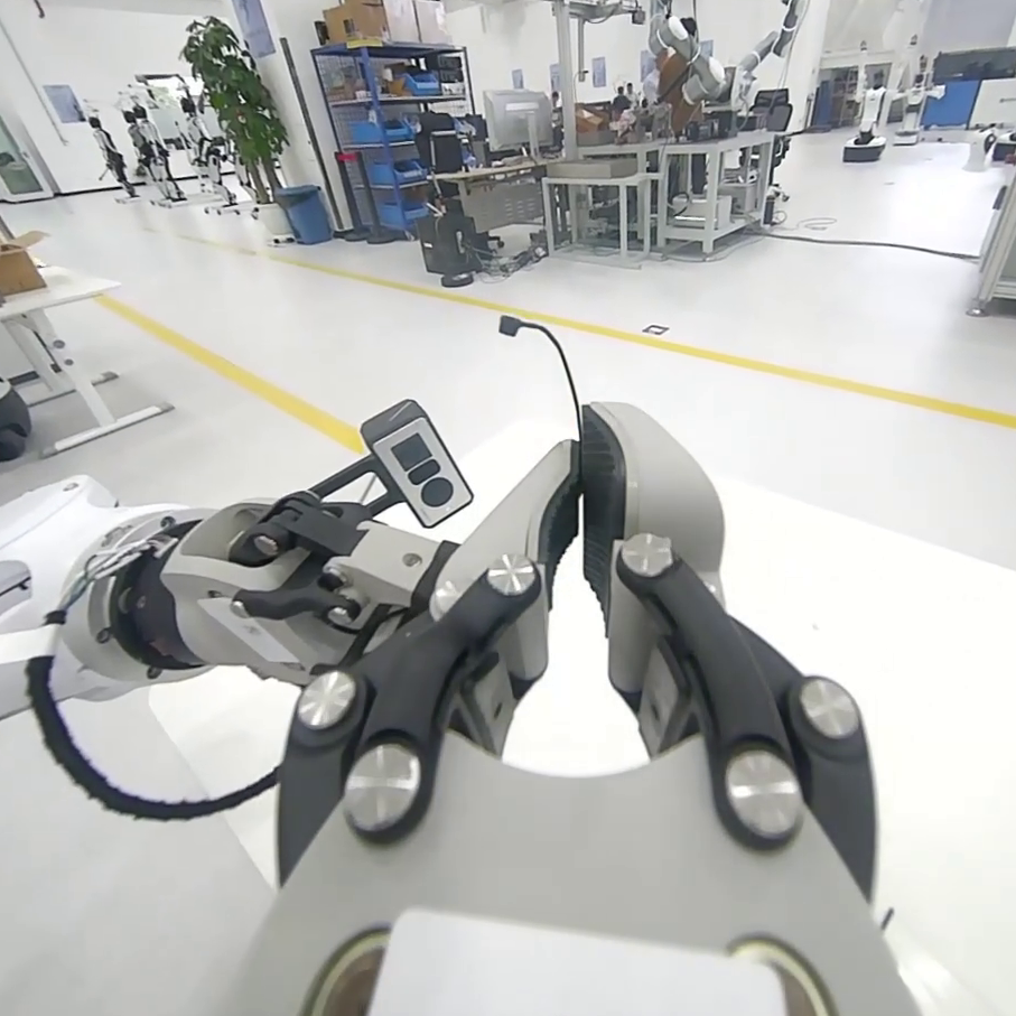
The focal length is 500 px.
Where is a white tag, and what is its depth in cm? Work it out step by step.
Location: (467, 989)
Edges: (376, 987), (781, 987)
Apparent size = 781 - 376 = 405 px
Actual size ≈ 3.5 cm
Depth = focal length * actual size / apparent size = 500 * 3.5 / 405 = 4.3 cm
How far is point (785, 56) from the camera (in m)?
4.103
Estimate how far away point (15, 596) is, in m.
0.223
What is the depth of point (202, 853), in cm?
89.7
